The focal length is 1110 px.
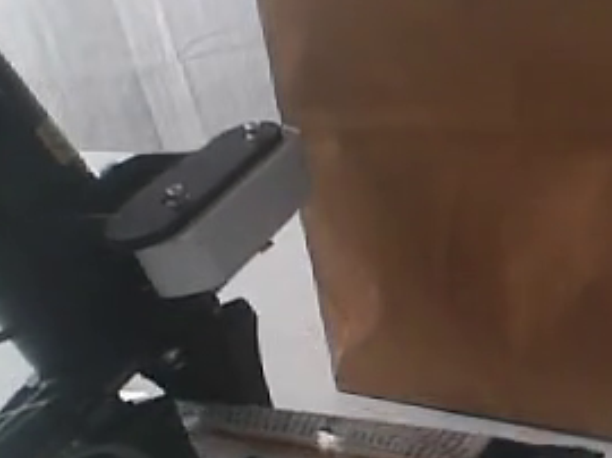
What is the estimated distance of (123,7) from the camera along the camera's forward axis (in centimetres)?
114.1

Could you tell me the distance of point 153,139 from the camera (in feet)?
3.924

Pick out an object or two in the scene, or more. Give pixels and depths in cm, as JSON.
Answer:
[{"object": "bag", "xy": [579, 114], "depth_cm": 42.6}]

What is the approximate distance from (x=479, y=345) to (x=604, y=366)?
0.204 feet

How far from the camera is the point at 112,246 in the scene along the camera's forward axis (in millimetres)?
387

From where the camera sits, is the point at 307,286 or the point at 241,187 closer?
the point at 241,187

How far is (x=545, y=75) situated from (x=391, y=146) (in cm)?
8.6

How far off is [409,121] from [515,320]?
0.327ft

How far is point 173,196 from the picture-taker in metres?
0.391

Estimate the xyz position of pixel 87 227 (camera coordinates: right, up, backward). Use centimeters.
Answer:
(-7.4, 0.0, -39.7)

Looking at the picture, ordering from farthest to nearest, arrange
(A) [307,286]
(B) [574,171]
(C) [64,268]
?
1. (A) [307,286]
2. (B) [574,171]
3. (C) [64,268]

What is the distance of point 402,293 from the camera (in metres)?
0.523

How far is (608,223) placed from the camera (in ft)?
1.435

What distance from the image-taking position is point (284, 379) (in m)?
0.616

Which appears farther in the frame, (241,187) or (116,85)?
(116,85)

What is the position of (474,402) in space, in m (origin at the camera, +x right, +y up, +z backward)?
(0.080, -0.083, -0.525)

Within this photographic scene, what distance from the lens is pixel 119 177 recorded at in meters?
0.427

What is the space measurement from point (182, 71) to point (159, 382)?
28.14 inches
